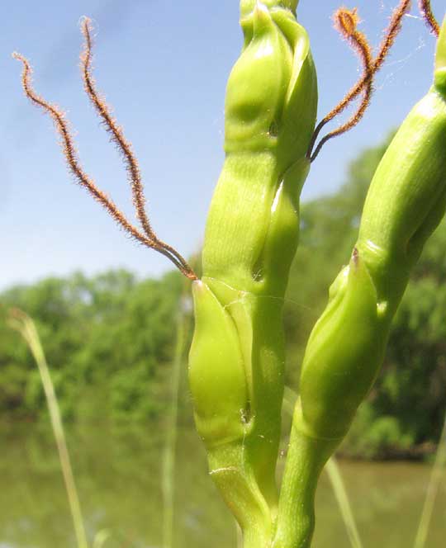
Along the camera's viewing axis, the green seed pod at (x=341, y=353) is 47 millimetres out.
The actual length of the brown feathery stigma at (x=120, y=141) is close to 12 millimetres.
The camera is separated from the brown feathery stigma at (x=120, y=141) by 52 millimetres.
